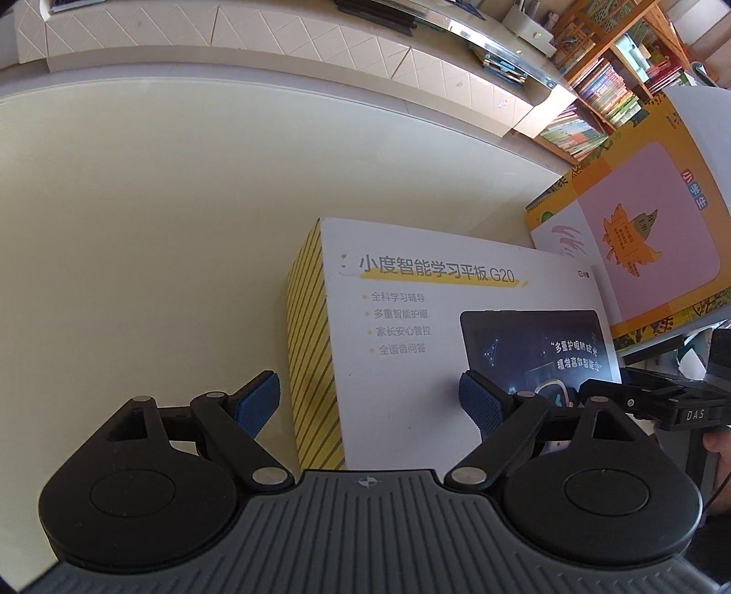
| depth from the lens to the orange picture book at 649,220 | 21 cm. |
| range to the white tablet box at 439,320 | 16 cm. |
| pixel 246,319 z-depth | 19 cm. |
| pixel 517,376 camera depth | 17 cm. |
